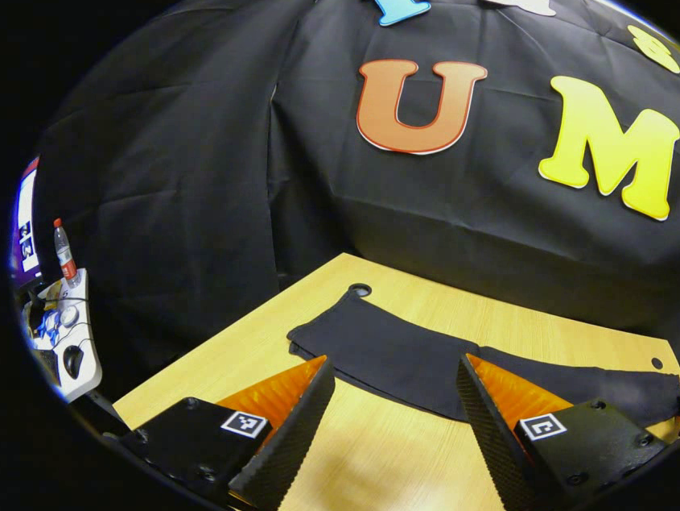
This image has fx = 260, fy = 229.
(1) Camera distance of point (421, 86)? Tell me briefly.
Solution: Roughly 44.5cm from the viewpoint.
(2) How far away from the viewer does point (241, 151) sit? Tell me briefly.
Solution: About 69.3cm.
(3) what is distance of point (517, 397) to the camera
Tell me briefly.
Solution: I'd estimate 7.4cm.
